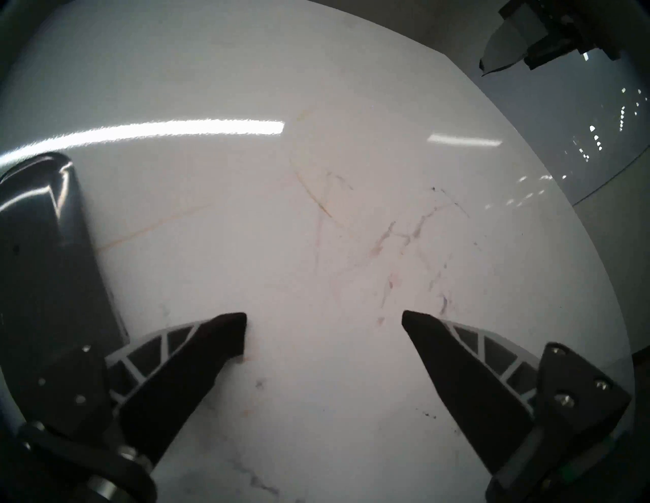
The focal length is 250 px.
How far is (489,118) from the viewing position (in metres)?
0.492

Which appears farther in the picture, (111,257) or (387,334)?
(387,334)

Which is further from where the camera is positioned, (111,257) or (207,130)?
(207,130)

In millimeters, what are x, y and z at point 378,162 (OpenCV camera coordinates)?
(52, -82, 228)

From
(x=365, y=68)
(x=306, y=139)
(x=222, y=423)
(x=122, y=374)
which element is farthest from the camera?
(x=365, y=68)

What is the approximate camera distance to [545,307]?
0.237m

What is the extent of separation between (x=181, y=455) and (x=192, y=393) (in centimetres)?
3.9

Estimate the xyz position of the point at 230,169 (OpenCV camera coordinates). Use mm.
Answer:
(-61, -53, 158)

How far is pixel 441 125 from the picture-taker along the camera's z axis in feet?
1.109

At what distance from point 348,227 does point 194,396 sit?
133 mm

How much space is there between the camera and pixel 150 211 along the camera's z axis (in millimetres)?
124

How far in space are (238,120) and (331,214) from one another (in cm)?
10.4

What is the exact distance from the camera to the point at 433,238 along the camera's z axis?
0.207 metres

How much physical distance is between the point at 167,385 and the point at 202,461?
0.052m

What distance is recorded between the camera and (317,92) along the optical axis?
0.246 metres

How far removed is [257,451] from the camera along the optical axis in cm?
9.4

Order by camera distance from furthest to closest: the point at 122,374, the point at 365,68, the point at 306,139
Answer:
the point at 365,68 → the point at 306,139 → the point at 122,374

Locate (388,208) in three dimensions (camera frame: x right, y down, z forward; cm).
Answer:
(5.3, -3.4, 20.1)

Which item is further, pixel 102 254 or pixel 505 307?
pixel 505 307

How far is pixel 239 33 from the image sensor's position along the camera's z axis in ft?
0.831

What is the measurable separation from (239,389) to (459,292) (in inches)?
6.72

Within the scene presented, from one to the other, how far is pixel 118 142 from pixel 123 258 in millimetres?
83

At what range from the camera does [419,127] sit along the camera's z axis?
0.303m
